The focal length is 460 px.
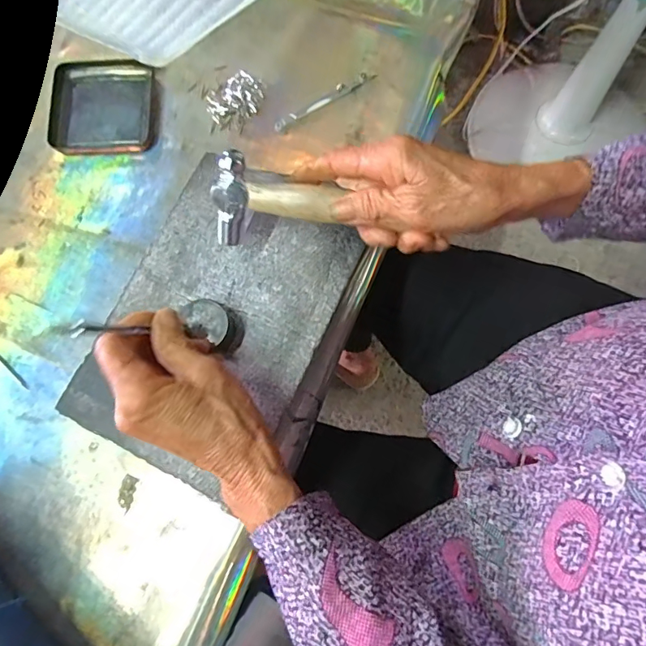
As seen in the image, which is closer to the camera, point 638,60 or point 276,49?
point 276,49

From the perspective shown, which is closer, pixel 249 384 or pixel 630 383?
pixel 630 383

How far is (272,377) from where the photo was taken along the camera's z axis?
32.6cm

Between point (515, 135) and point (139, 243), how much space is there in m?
0.909

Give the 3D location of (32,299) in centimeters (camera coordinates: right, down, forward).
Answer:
(-26.2, -2.2, 41.9)

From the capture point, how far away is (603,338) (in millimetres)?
282

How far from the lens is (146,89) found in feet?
1.570

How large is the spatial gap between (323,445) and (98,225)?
0.317 metres

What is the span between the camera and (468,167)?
0.863ft

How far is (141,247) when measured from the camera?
0.425m

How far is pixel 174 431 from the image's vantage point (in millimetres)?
246

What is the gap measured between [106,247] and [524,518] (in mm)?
400

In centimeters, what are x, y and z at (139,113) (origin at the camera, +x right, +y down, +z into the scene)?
(-18.6, -21.3, 47.0)

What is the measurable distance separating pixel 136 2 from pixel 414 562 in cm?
58.6

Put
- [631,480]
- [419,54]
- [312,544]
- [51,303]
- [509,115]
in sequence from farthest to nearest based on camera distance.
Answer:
1. [509,115]
2. [419,54]
3. [51,303]
4. [312,544]
5. [631,480]

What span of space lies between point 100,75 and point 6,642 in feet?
1.626

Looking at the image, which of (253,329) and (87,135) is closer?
(253,329)

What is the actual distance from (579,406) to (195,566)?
0.963ft

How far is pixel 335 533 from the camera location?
257 millimetres

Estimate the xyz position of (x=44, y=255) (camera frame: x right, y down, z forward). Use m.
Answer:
(-0.260, -0.063, 0.432)

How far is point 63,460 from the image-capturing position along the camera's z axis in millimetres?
382

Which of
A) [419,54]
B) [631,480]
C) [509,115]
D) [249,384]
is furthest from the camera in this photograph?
[509,115]

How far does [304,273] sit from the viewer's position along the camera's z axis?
1.142 ft
